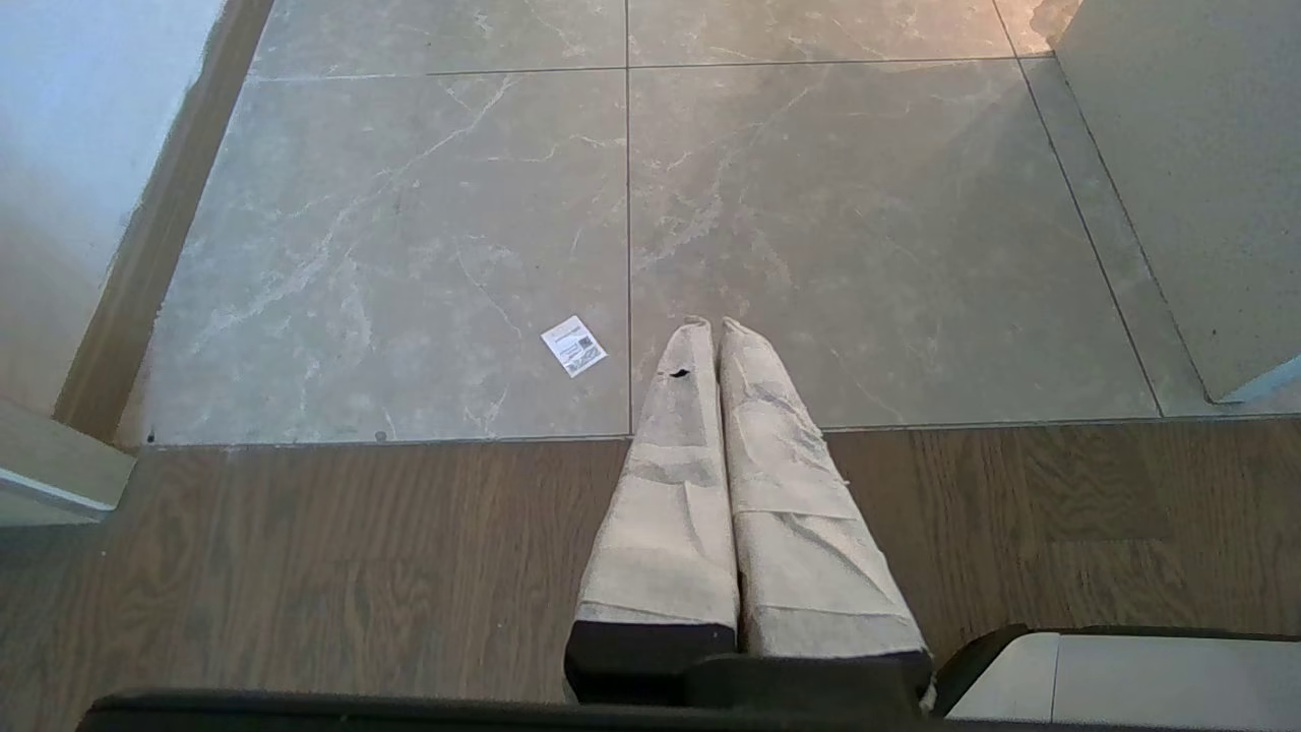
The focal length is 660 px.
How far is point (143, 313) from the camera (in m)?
0.80
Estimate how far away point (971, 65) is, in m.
1.02
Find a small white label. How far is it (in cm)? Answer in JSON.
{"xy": [571, 342], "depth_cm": 80.5}
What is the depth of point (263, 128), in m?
0.97
